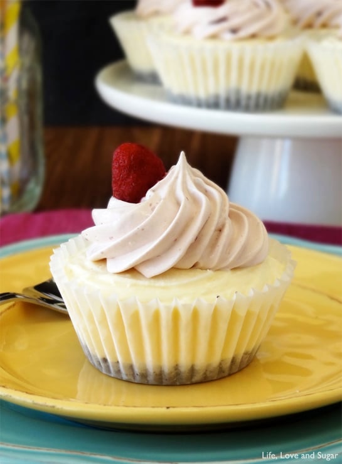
> How far away from the viewer does the pink frosting swirl at x=177, y=228 sit? Reply in plain English.
The distance between the lens and the pink frosting swirl at x=177, y=228 is 13.5 inches.
> Check whether the cheesecake cupcake at x=171, y=277 measures more than 6 inches from side to side. True or false?
False
> Looking at this photo, what's the depth of the cheesecake cupcake at x=171, y=277? Reply in plain English.
The distance from the camera to the cheesecake cupcake at x=171, y=277 is 13.3 inches.
> What's your best estimate of how long the dark brown crust bottom at x=172, y=373 is? Reply in plain English.
Taking its longest dimension, the dark brown crust bottom at x=172, y=373 measures about 1.8 inches.
